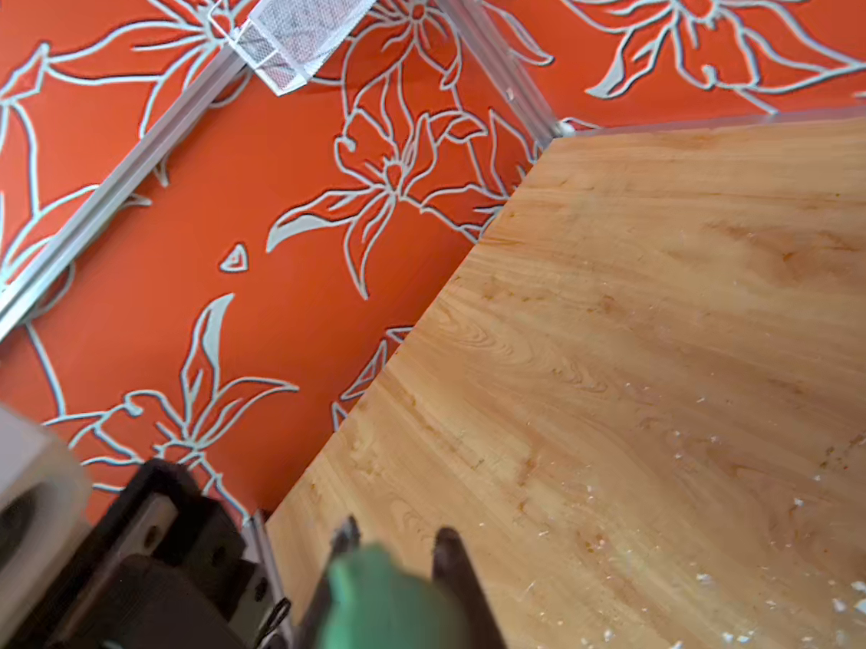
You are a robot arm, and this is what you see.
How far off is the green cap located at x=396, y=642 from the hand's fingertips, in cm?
I estimate 2.6 cm.
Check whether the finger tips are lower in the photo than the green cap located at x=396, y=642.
No.
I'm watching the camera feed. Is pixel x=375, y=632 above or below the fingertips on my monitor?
Pixel x=375, y=632 appears below the fingertips in the image.
